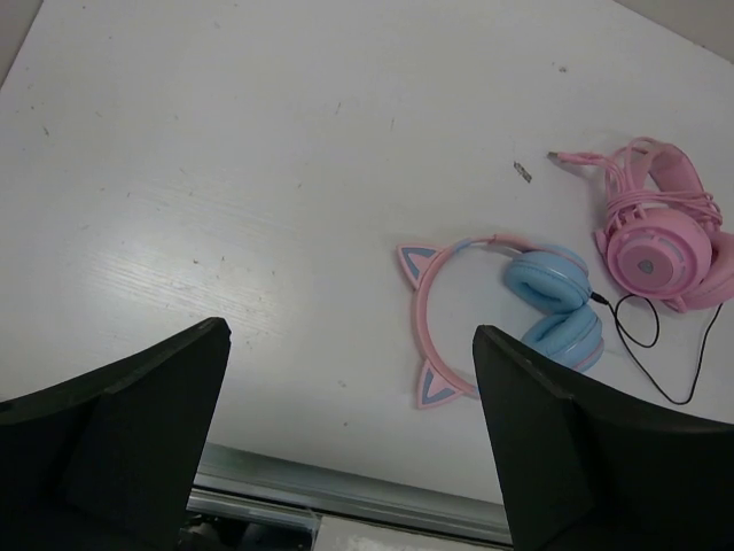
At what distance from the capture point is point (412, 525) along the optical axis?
0.462 meters

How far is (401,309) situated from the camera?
0.489m

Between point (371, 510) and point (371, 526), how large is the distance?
0.048 ft

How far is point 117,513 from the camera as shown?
3.35 inches

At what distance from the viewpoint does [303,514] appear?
0.433 meters

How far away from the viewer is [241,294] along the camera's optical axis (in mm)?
447

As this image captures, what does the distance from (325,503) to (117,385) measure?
1.335 feet

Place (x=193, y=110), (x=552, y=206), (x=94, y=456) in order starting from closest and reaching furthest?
(x=94, y=456) → (x=193, y=110) → (x=552, y=206)

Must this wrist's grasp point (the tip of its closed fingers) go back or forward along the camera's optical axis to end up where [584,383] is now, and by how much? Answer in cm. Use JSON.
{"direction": "back", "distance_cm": 5.9}

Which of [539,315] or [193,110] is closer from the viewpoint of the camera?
[193,110]

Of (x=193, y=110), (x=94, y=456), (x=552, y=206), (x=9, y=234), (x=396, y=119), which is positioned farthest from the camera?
(x=552, y=206)

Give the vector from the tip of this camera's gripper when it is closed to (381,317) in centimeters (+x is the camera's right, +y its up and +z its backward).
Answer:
(2.1, -2.3, -33.2)

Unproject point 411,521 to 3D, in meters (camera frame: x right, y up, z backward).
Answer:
(0.046, -0.250, -0.462)

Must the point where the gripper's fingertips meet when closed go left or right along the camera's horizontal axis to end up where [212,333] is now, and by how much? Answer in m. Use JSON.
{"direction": "left", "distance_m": 0.040}

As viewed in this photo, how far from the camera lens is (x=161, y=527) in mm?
102

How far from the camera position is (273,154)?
0.475 meters

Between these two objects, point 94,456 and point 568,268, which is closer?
point 94,456

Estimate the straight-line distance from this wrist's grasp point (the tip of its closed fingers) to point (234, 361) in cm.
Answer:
31.9

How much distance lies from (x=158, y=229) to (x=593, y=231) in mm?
510

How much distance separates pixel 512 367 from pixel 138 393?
3.27 inches

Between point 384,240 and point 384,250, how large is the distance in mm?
12

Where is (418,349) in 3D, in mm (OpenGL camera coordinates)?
(55, -75, -488)

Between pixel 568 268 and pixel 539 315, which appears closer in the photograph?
pixel 568 268

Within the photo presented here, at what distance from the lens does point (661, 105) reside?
63.3 centimetres

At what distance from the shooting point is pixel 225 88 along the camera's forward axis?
18.52 inches

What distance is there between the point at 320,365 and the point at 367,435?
0.087m

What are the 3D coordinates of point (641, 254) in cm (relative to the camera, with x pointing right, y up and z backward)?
(30.9, 2.9, -50.2)
